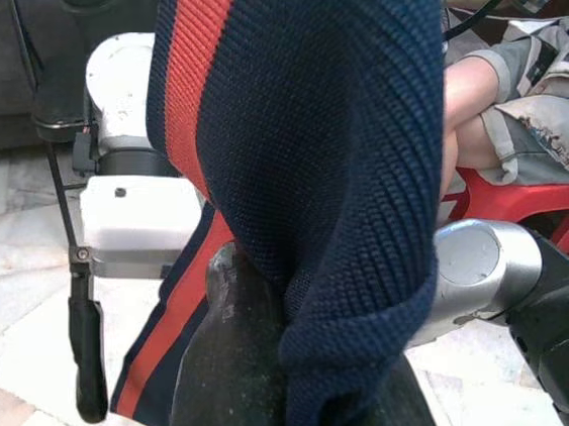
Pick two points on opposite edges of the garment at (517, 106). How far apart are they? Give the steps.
True size ≈ 28.2 cm
Edges: (517, 40), (517, 184)
Size in pixels = 184 − 40 = 144 px
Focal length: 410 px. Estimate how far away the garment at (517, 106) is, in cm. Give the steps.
Distance from the camera = focal length × true size ÷ size in pixels = 410 × 28.2 ÷ 144 = 80.3 cm
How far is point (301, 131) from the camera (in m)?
0.060
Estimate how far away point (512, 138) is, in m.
0.766
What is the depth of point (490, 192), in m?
0.835
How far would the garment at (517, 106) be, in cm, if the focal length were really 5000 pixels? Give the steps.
Distance from the camera = focal length × true size ÷ size in pixels = 5000 × 28.2 ÷ 144 = 979.2 cm
